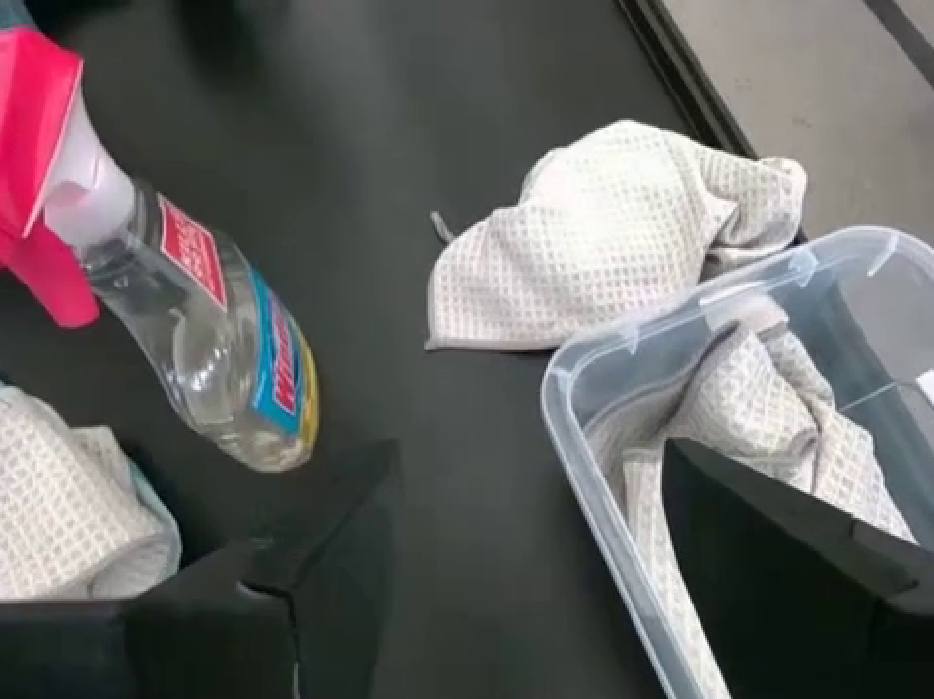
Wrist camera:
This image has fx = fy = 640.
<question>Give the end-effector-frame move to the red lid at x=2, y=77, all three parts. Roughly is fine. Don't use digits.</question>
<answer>left fourteen centimetres, up seven centimetres and forward ten centimetres</answer>
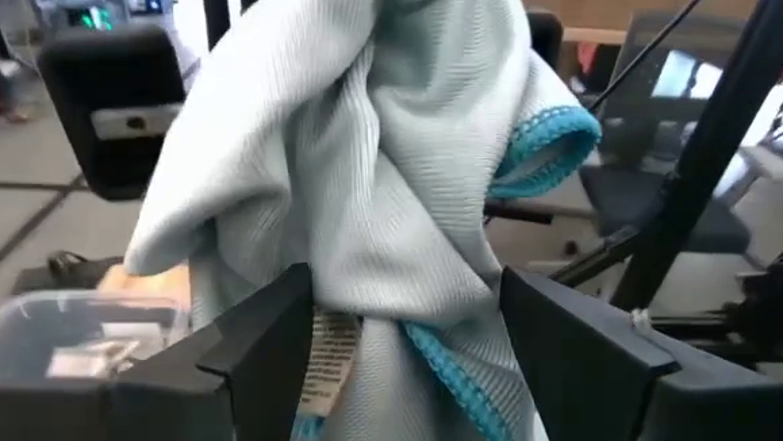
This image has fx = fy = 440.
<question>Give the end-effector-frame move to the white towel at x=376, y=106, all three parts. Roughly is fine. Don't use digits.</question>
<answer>left one centimetre, up four centimetres and forward one centimetre</answer>
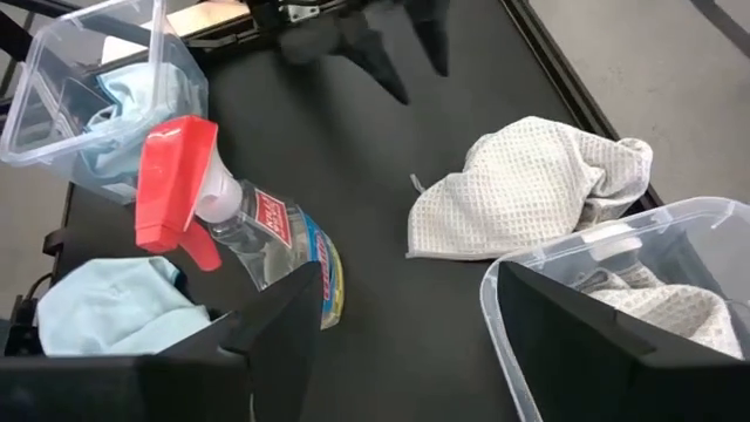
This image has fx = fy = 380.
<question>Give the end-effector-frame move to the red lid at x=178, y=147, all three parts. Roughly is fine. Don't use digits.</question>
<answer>left twelve centimetres, up two centimetres and forward eleven centimetres</answer>
